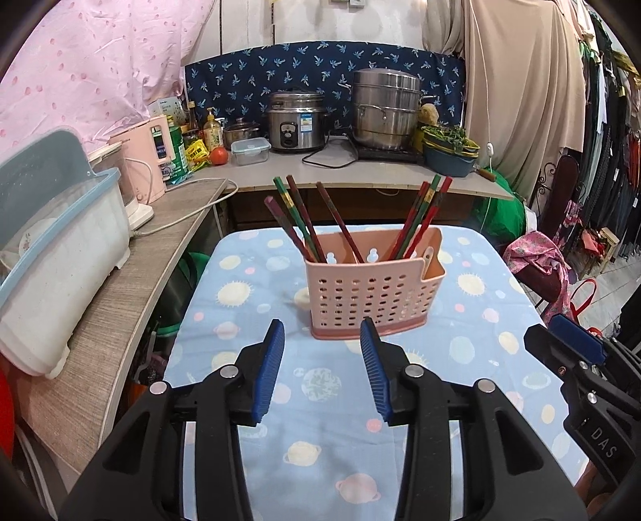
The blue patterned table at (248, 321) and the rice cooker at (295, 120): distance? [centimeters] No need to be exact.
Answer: 78
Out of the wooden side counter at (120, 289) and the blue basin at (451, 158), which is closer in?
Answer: wooden side counter
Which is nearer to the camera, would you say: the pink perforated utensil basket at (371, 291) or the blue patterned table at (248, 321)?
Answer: pink perforated utensil basket
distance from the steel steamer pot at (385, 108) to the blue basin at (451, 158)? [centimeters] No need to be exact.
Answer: 30
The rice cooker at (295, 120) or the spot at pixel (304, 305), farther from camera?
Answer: rice cooker at (295, 120)
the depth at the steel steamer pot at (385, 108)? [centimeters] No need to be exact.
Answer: 74
